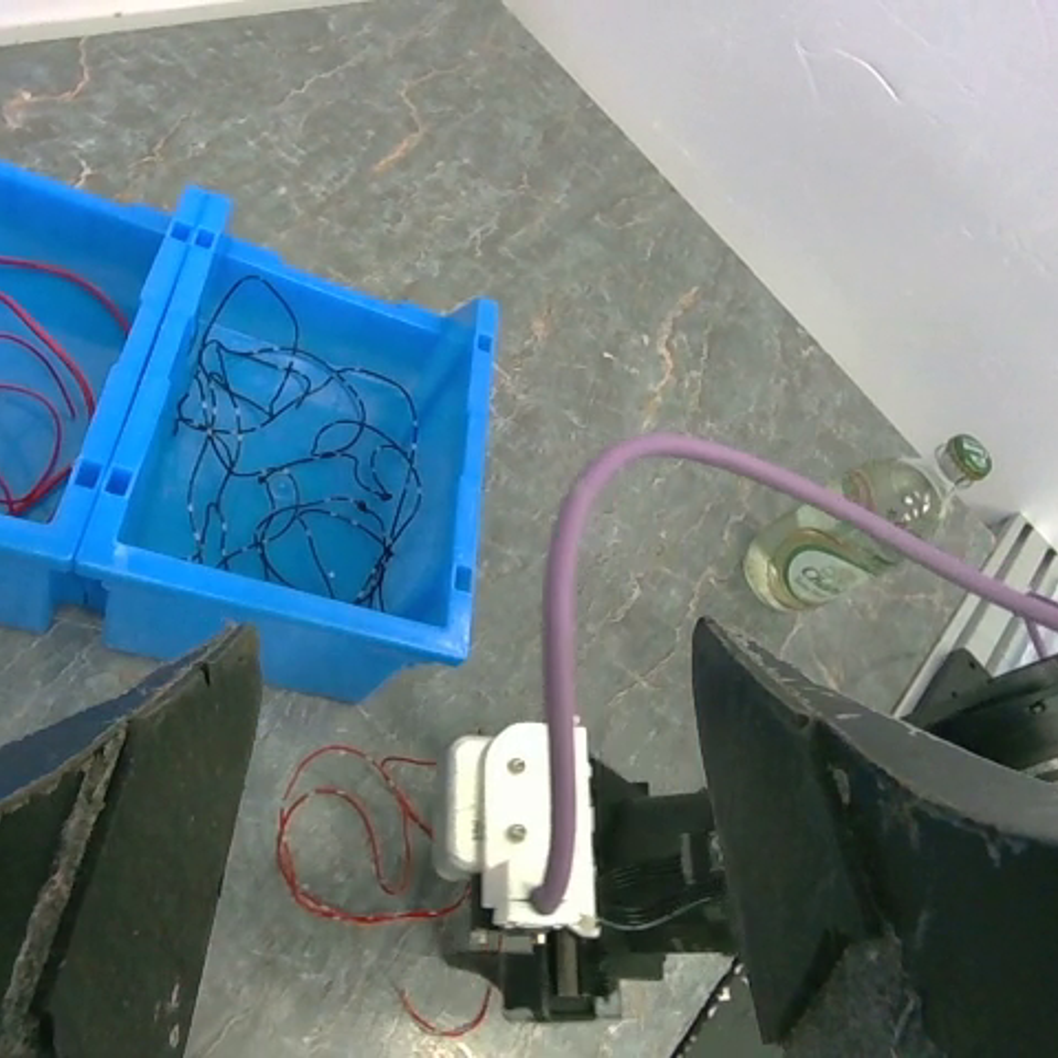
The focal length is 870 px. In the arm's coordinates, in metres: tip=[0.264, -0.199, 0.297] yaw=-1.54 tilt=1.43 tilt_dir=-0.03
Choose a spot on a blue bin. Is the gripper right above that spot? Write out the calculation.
Blue bin: at (342, 397)
Where the gripper would land: (230, 896)
Offset right in the picture ≈ 0.025 m
Offset up in the picture ≈ 0.277 m
Picture right, in the arm's axes = (cos(yaw), sin(yaw)) = (cos(-1.54), sin(-1.54)) = (0.031, -1.000)
Picture up, in the arm's axes = (-sin(yaw), cos(yaw)) = (1.000, 0.031)
Move = offset right × picture right + offset up × picture up = 0.025 × (0.031, -1.000) + 0.277 × (1.000, 0.031) = (0.278, -0.016) m
Target = tip + move = (0.264, -0.199) + (0.278, -0.016) = (0.542, -0.215) m
Length of the move = √(0.278² + (-0.016)²) = 0.278 m
Lined up (within 0.02 m)? 0.278 ≥ 0.02, so no
